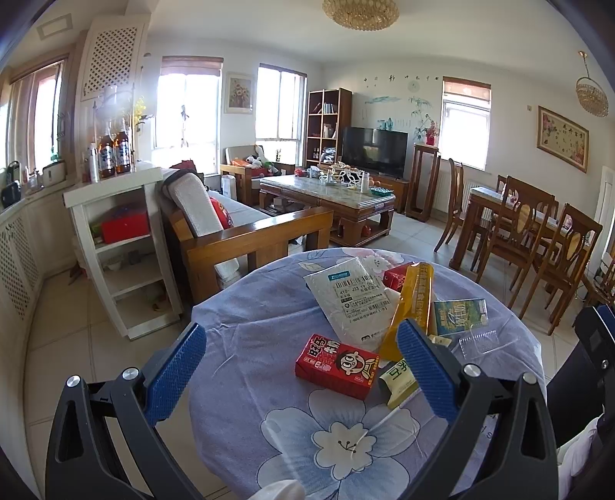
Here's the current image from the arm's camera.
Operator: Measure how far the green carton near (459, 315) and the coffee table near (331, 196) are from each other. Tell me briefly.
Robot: About 75.0 in apart.
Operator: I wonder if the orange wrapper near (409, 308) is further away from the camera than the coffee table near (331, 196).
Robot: No.
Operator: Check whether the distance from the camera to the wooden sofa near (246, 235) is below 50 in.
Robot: Yes.
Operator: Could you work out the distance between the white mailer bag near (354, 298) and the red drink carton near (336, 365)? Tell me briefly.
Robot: Roughly 4.7 in.
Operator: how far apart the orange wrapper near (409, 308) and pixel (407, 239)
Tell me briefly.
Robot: Approximately 94.6 in.
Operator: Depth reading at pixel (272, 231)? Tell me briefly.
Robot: That's 42.5 in.
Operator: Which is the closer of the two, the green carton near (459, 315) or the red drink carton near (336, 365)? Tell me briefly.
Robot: Going with the red drink carton.
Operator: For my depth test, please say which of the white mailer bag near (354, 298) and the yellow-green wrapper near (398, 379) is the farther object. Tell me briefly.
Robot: It would be the white mailer bag.
